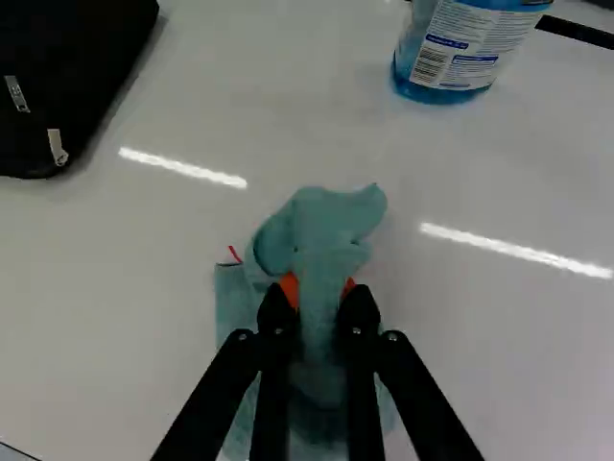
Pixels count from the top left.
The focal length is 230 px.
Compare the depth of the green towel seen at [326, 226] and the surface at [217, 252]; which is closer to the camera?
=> green towel seen at [326, 226]
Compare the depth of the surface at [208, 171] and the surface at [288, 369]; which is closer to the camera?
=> surface at [288, 369]
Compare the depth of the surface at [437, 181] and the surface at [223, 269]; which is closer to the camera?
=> surface at [223, 269]
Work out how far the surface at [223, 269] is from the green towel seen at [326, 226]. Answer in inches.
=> 4.1
